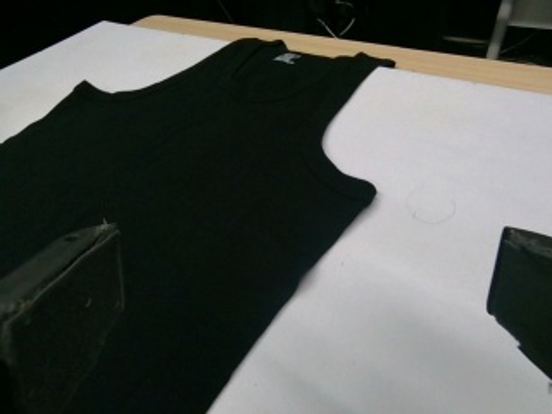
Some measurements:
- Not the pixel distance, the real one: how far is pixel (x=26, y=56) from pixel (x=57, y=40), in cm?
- 6.3 cm
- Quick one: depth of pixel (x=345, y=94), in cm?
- 36.2 cm
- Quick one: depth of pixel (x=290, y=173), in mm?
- 286 mm
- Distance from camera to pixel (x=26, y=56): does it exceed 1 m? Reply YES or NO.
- NO
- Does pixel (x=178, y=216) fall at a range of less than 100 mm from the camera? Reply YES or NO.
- NO
